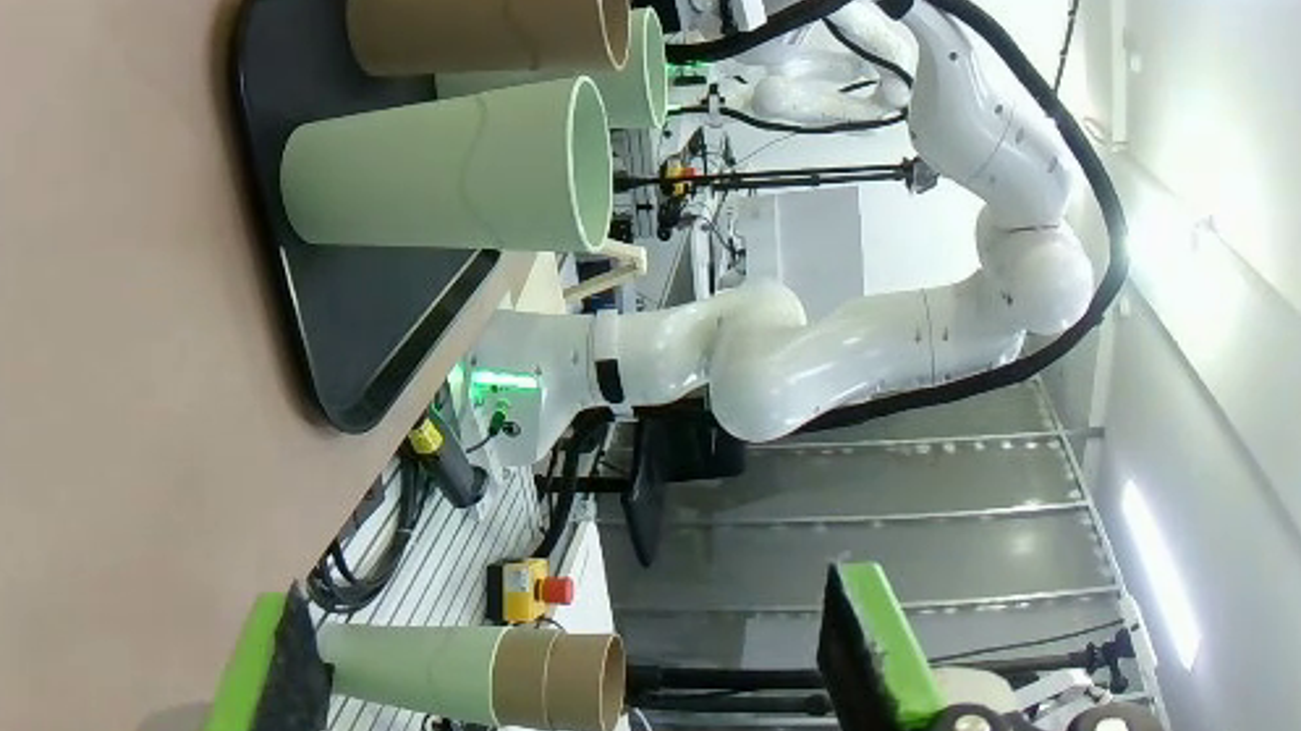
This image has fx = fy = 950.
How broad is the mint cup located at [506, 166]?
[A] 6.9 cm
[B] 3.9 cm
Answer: A
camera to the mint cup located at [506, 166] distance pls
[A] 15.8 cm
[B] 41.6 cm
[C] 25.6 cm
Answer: B
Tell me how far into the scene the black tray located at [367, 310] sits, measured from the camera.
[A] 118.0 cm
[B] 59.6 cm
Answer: B
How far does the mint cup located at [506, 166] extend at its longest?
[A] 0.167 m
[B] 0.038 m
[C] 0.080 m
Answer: A
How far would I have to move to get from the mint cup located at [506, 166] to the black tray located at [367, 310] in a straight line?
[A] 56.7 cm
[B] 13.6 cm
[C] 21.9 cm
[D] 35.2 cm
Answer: C
